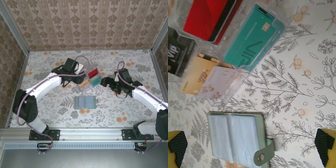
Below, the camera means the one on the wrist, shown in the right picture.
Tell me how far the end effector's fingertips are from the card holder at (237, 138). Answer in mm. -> 181
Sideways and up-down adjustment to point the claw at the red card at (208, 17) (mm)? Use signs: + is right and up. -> [-55, 75]
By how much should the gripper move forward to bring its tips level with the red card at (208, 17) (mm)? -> 134
